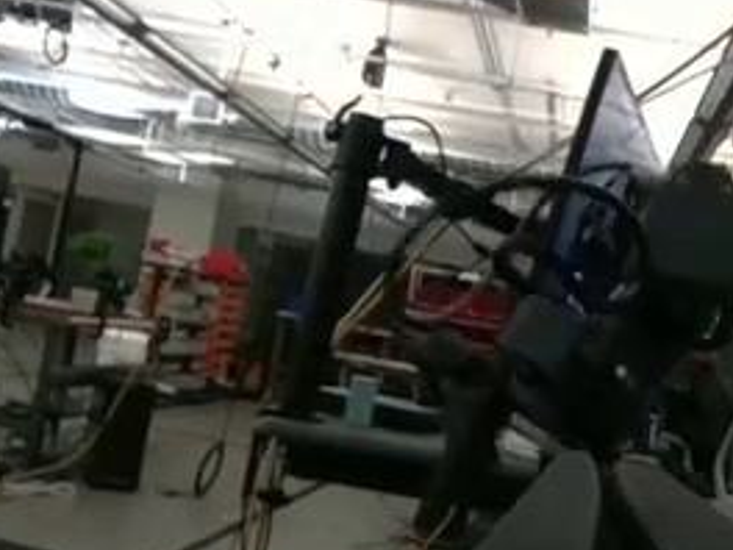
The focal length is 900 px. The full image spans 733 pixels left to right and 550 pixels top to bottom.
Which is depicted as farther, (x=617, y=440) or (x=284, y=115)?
(x=284, y=115)

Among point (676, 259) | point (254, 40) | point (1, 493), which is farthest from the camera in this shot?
point (254, 40)

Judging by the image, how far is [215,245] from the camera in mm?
5092

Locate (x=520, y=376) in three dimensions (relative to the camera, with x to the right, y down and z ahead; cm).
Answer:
(8.3, 5.4, 47.3)

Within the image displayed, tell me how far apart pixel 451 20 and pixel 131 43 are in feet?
5.584

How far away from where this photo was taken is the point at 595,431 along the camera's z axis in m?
0.453

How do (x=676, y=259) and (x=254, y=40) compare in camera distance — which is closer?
(x=676, y=259)

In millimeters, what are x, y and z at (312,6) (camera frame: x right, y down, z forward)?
(-246, -1347, 4757)

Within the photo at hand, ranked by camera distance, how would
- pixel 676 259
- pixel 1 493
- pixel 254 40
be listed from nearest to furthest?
pixel 676 259 < pixel 1 493 < pixel 254 40

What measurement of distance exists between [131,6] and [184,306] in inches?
60.42

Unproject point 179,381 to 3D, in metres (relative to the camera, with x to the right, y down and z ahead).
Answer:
(-0.900, 0.538, 4.645)

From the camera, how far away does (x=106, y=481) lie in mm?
3660

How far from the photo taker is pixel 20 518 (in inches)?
122.44

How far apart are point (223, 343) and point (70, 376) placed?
0.932 metres

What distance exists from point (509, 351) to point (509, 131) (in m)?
4.701

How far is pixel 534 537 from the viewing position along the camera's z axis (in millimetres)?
78

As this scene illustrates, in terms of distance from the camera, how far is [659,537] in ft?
0.252

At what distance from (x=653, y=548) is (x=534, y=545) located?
0.036 ft

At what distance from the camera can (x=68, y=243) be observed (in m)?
5.024

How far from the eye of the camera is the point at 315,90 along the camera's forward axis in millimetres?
5067

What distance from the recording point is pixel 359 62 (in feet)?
16.235

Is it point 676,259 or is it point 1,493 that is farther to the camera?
point 1,493
